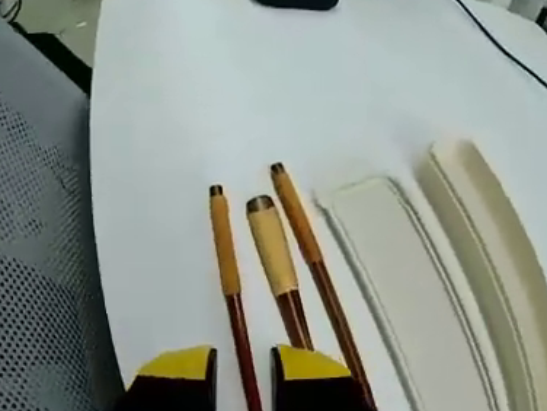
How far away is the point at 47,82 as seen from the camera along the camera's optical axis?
0.17 metres

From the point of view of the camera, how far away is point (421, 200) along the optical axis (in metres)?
0.18

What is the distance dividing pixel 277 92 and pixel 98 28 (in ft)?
0.72

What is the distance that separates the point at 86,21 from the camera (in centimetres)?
154.3

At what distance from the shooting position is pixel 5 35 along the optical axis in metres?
0.12

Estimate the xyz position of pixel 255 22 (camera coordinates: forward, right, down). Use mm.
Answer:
(265, -13, -180)

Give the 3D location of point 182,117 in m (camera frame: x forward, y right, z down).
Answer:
(0.197, -0.061, -0.060)

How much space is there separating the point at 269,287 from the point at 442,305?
0.10 m

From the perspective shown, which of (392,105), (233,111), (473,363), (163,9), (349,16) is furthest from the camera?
(349,16)

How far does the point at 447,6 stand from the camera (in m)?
0.39

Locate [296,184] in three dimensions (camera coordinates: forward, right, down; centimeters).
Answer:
(18.0, 1.3, -1.2)

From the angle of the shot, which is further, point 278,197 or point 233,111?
point 233,111

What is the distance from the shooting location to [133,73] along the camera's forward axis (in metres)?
0.22

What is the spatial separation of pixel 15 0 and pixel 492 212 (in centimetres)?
345.0

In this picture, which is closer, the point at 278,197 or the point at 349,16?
the point at 278,197

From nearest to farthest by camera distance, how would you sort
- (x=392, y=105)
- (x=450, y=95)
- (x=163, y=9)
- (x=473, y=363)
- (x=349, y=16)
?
(x=473, y=363) → (x=392, y=105) → (x=450, y=95) → (x=163, y=9) → (x=349, y=16)

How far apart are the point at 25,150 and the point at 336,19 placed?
313 millimetres

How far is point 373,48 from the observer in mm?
265

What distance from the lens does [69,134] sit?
187 mm

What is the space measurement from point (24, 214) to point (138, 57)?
0.549 feet

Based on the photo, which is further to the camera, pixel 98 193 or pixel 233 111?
pixel 233 111

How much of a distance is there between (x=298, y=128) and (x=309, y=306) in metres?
0.11

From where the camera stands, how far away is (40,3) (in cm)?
174.7
